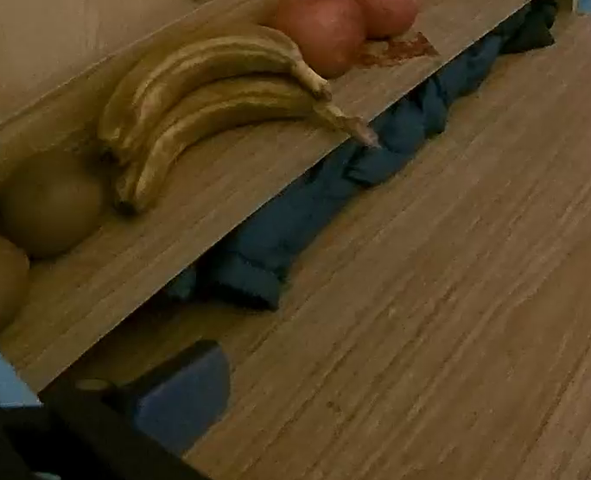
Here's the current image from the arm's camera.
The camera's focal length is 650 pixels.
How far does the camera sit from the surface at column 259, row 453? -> The surface at column 259, row 453 sits about 12.5 in away.
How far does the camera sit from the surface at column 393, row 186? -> The surface at column 393, row 186 sits about 17.9 in away.
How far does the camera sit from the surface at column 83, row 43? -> The surface at column 83, row 43 sits about 15.0 in away.
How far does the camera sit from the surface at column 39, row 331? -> The surface at column 39, row 331 sits about 12.2 in away.
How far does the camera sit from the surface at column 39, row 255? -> The surface at column 39, row 255 sits about 13.2 in away.
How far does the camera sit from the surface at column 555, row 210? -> The surface at column 555, row 210 sits about 16.1 in away.
